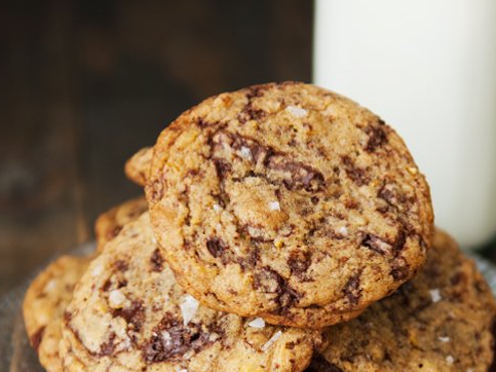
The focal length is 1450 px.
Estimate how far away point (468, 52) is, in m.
0.566
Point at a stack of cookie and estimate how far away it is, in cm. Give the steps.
Location: (266, 293)
Edge pixels: (32, 342), (463, 256)
Size in pixels = √((463 − 32)² + (342 − 256)²) = 439 px
Physical size ≈ 14.0 cm
Depth = focal length × physical size ÷ size in pixels = 1450 × 14.0 ÷ 439 = 46.2 cm
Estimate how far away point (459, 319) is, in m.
0.505
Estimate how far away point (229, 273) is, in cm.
43.6
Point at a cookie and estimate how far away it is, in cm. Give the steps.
Location: (288, 206)
Edge pixels: (150, 175), (431, 236)
Size in pixels = √((431 − 150)² + (236 − 175)²) = 288 px
Physical size ≈ 9.0 cm
Depth = focal length × physical size ÷ size in pixels = 1450 × 9.0 ÷ 288 = 45.3 cm
